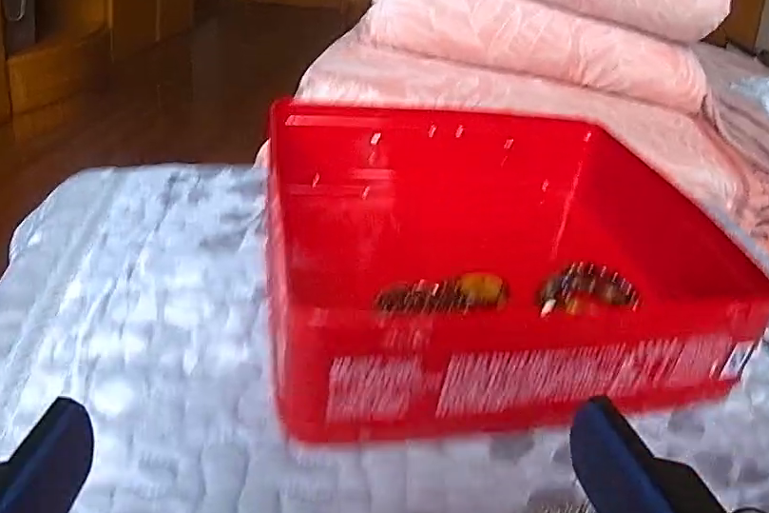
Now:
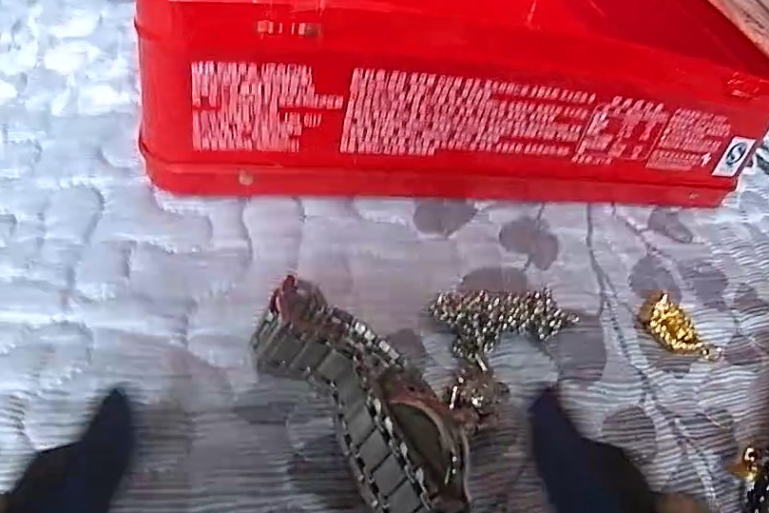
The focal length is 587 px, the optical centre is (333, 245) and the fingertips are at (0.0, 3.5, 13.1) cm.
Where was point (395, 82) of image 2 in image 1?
[480, 361]
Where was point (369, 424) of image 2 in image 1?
out of view
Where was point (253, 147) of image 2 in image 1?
[371, 416]
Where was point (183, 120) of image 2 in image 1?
[319, 401]
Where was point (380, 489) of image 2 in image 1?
out of view
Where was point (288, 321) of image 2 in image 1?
out of view
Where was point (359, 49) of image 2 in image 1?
[455, 345]
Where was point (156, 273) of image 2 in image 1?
out of view
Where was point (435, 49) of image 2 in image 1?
[509, 336]
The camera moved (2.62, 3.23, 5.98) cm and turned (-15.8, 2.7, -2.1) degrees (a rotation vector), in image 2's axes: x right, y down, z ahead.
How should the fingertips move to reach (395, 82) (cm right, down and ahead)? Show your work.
Same point in image 1: (480, 361)
Lens distortion: too large to triangulate
Depth ≈ 15.7 cm
Right of the camera = (x - centre x) · depth / focal length = (395 - 333) · 15.7 / 587 = 1.7 cm
Down from the camera = (y - centre y) · depth / focal length = (82 - 245) · 15.7 / 587 = -4.4 cm
From the fingertips = (right, down, depth) - fingertips = (1.7, -4.4, 15.7) - (0.0, 3.5, 13.1) = (1.7, -7.9, 2.6) cm
Between the fingers? no
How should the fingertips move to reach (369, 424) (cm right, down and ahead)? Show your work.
Same point in image 1: out of view, so can't triangulate
Depth ≈ 12.4 cm
Right of the camera = (x - centre x) · depth / focal length = (369 - 333) · 12.4 / 587 = 0.8 cm
Down from the camera = (y - centre y) · depth / focal length = (424 - 245) · 12.4 / 587 = 3.8 cm
From the fingertips = (right, down, depth) - fingertips = (0.8, 3.8, 12.4) - (0.0, 3.5, 13.1) = (0.8, 0.3, -0.7) cm
Between the fingers? yes
